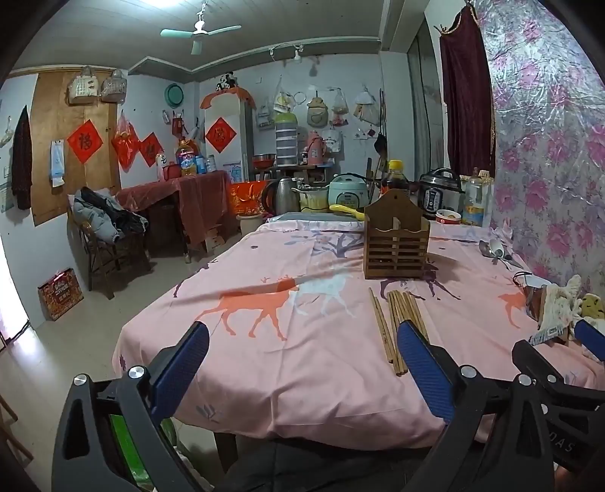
Depth reading at the spot at pixel <160, 229>? Answer in a sentence. -> The spot at pixel <160, 229> appears at a camera distance of 2.32 meters.
How far off is the spot at pixel <202, 89> from whoever took this picture? Answer in a sentence. -> The depth of the spot at pixel <202, 89> is 2.46 meters.
Check whether the distance from the camera to the spot at pixel <155, 115> is below 0.98 meters. -> no
Depth to the spot at pixel <180, 154>, please. Answer in a sentence. -> The depth of the spot at pixel <180, 154> is 1.66 meters.
How far back from the lens is the spot at pixel <337, 82>? Answer in a sentence. -> Along the camera's viewing axis, the spot at pixel <337, 82> is 2.16 meters out.
From the viewpoint of this shot, is the spot at pixel <301, 276> under 0.76 meters away? -> yes
How far off is the spot at pixel <273, 118> from whoever took this picture? Answer in a sentence. -> Judging by eye, the spot at pixel <273, 118> is 2.47 meters from the camera.
